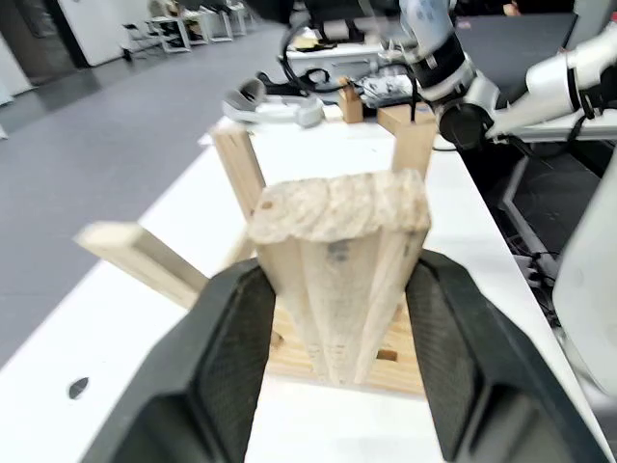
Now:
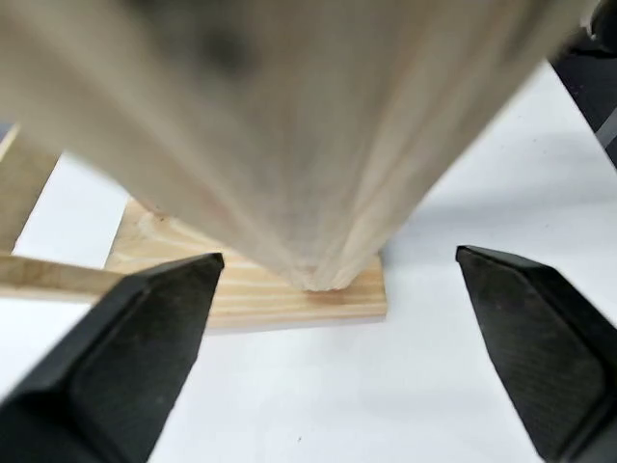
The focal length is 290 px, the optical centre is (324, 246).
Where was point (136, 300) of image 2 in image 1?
on the gripper
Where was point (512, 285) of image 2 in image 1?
on the gripper
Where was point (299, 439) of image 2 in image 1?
[307, 397]
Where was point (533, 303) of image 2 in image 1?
on the gripper
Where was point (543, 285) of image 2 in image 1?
on the gripper
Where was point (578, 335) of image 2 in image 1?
on the gripper
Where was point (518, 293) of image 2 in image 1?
on the gripper
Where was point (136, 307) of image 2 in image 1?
on the gripper
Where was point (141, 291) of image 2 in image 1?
on the gripper
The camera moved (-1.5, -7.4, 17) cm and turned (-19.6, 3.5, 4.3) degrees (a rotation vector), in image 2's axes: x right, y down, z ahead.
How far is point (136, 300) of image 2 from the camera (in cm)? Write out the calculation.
Match in image 1: it moves with the camera, so can't triangulate
Depth by eye: about 6.2 cm
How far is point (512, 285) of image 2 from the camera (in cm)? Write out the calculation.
Match in image 1: it moves with the camera, so can't triangulate
Depth by eye: about 7.2 cm
